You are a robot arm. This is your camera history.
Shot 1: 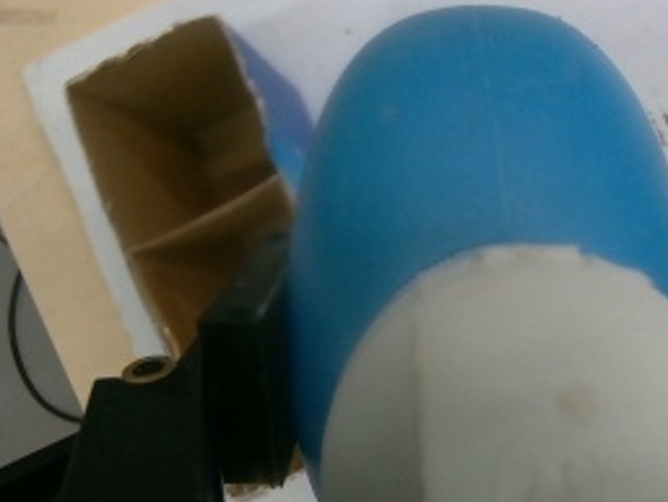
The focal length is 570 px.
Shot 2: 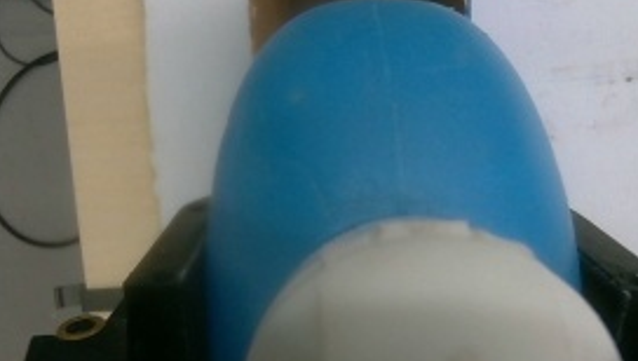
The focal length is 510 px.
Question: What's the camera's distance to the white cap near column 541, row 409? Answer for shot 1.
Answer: approx. 5.2 cm

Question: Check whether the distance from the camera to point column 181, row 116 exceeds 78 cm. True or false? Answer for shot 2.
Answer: false

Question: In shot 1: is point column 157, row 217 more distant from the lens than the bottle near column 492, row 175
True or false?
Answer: true

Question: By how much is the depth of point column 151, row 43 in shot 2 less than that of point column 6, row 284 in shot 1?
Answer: 90.5 cm

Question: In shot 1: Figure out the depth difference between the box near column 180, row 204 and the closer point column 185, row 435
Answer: approx. 35.2 cm

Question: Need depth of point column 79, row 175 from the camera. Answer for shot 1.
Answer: approx. 52.3 cm

